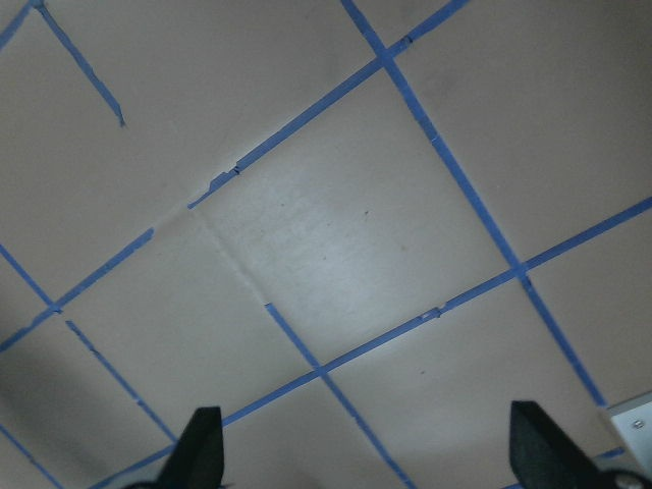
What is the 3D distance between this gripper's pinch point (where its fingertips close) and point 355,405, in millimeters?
422

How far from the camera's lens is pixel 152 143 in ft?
1.586

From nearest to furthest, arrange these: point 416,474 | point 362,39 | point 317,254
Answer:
point 362,39 < point 317,254 < point 416,474

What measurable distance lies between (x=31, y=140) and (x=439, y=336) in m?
0.486

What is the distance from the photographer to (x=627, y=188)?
423mm

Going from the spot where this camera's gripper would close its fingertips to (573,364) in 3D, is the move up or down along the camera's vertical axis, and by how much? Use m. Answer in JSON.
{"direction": "down", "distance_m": 0.067}

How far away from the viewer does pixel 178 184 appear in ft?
1.625

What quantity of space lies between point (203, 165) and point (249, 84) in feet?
0.314

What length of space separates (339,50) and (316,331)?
29.3 cm

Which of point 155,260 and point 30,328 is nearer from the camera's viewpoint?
point 155,260

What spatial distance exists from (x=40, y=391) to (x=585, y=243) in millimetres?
693

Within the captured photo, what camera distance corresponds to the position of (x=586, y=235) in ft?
1.456

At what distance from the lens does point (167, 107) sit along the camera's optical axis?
46.7 cm

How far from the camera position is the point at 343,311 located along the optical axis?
1.693 ft

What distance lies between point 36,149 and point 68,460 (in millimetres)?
457

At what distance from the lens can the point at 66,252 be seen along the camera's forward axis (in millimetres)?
551

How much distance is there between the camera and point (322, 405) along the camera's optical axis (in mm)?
568

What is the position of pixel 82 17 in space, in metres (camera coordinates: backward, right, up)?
(-0.450, -0.235, 0.217)

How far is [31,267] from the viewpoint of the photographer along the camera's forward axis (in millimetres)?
568

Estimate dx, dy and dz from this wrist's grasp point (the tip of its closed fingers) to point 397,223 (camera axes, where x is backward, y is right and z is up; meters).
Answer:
(-0.310, 0.057, 0.078)

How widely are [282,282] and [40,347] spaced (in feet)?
1.150

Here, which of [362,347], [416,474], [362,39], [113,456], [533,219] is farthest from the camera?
[113,456]

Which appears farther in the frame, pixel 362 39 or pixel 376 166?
pixel 376 166

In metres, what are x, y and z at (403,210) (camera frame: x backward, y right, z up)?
(-0.464, 0.074, 0.033)

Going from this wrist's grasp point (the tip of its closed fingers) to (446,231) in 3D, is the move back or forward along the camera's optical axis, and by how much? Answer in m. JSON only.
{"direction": "forward", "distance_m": 0.305}

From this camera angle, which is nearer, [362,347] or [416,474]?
[362,347]

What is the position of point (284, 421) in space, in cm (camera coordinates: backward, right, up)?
(-58.7, -5.4, -21.9)
